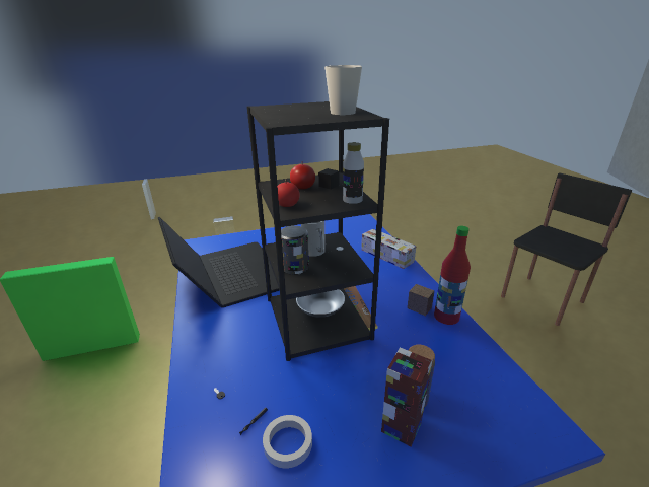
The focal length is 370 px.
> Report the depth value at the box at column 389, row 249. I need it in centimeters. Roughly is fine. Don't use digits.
one hundred thirty-eight centimetres
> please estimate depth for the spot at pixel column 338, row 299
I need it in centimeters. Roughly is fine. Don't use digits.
one hundred sixteen centimetres
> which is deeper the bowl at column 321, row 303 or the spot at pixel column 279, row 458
the bowl at column 321, row 303
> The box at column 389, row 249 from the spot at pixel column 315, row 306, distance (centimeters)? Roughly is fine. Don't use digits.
forty centimetres
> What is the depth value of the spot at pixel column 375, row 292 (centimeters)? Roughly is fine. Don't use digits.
ninety-seven centimetres
